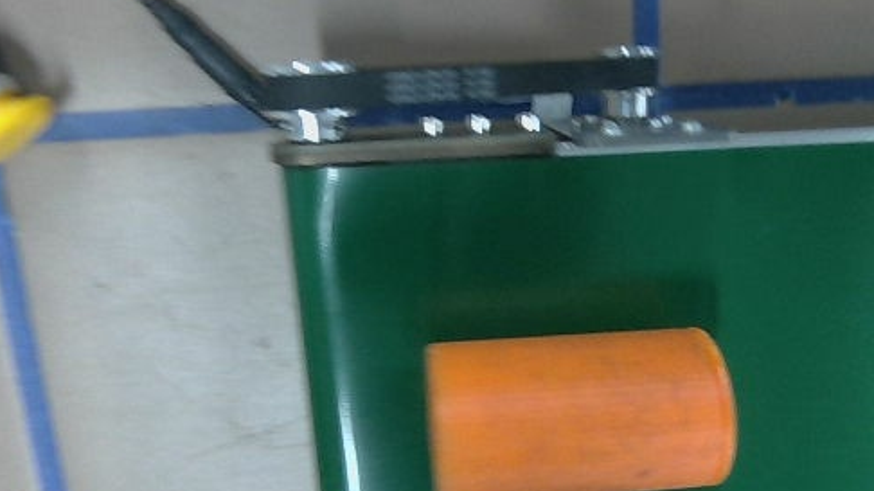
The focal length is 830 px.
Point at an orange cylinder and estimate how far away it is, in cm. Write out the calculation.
Pixel: (624, 410)
Edge pixels: (428, 426), (733, 407)
Apparent size = √((733 - 428)² + (426 - 407)²) = 306 px
True size ≈ 8.4 cm
Distance from the camera = focal length · true size / apparent size = 830 · 8.4 / 306 = 22.8 cm
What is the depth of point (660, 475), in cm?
23.1
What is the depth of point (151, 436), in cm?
32.7
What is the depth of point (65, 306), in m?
0.310
